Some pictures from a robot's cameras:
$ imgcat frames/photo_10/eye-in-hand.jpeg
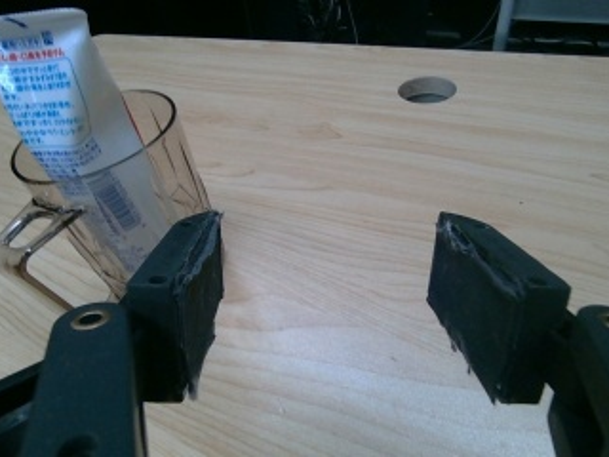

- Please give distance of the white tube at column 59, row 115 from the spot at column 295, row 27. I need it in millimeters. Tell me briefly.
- Approximately 1689 mm.
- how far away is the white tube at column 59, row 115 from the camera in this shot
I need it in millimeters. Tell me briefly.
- It's 158 mm away.
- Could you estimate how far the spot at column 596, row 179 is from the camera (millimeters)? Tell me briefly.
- Roughly 261 mm.
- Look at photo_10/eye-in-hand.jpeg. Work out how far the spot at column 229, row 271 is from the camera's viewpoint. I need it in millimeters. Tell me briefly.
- 250 mm or so.
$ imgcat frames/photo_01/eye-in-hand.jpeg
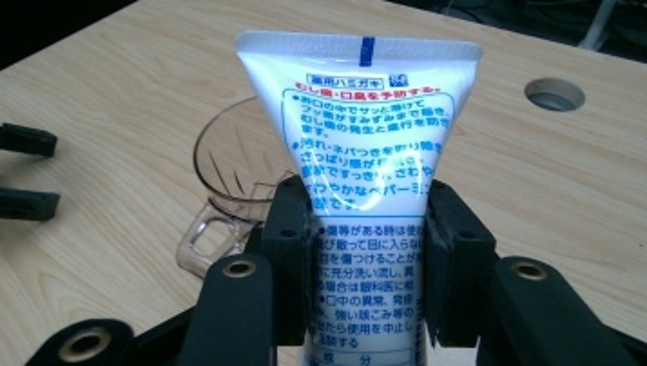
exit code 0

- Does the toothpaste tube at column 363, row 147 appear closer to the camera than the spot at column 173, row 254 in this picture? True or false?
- true
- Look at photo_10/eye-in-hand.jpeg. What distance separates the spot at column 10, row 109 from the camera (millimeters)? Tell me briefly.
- Close to 161 mm.
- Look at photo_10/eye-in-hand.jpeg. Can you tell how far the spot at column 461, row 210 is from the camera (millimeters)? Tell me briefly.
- It's about 259 mm away.
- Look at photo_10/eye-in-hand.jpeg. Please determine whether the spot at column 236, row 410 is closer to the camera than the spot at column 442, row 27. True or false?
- true
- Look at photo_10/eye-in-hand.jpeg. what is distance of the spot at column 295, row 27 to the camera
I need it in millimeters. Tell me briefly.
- Estimated at 1663 mm.
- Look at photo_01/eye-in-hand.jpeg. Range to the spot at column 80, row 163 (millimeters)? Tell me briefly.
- The spot at column 80, row 163 sits about 351 mm away.
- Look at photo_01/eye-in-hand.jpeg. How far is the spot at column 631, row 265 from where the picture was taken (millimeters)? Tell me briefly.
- Estimated at 237 mm.
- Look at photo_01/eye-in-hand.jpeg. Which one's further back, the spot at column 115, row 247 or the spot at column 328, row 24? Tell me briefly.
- Probably the spot at column 328, row 24.
